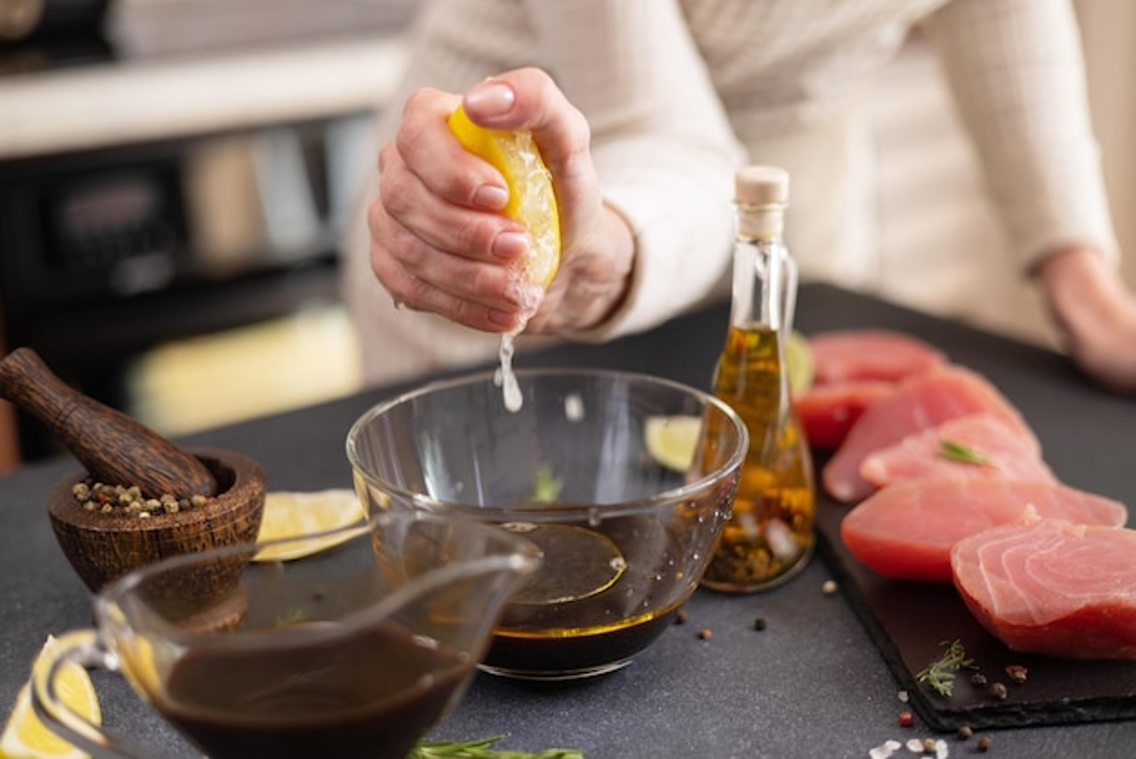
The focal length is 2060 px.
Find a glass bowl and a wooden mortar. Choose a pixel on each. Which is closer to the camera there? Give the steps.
Glass bowl: at (565, 500), depth ≈ 100.7 cm
Wooden mortar: at (162, 531), depth ≈ 88.1 cm
Comparison: 88.1 < 100.7
Closer: wooden mortar
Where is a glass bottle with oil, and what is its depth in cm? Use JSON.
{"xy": [764, 402], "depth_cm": 98.6}
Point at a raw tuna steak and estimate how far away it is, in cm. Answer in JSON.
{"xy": [957, 514], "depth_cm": 96.6}
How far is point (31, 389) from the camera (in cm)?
92.0
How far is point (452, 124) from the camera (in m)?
0.87
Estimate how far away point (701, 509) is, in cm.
88.8
